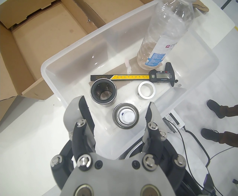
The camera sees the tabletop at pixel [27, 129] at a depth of 219 mm.
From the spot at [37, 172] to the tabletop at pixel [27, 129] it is 115 mm.
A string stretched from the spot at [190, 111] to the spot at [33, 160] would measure 1284 mm.
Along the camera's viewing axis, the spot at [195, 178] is 541 mm out.
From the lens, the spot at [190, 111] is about 962 mm away.
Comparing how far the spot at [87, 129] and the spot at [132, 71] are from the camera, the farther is the spot at [132, 71].
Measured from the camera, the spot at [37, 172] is 206 mm away.
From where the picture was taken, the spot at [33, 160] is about 210 mm away.
